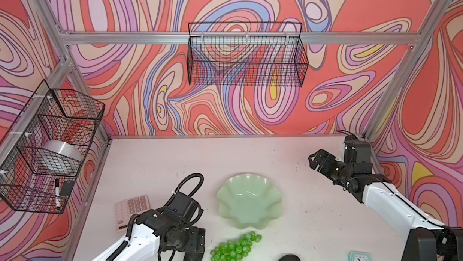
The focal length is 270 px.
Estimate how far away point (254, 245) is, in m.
0.907
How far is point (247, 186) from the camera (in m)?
1.019
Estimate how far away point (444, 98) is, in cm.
84.4
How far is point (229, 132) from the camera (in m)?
1.270
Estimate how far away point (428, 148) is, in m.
0.908
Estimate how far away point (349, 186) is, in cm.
68.5
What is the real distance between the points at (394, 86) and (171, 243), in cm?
101.6
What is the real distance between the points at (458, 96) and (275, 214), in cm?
64.4
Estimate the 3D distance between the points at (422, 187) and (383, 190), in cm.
47.4
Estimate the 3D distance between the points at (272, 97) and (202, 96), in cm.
29.2
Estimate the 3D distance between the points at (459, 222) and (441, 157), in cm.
19.7
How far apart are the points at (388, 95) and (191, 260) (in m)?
0.981
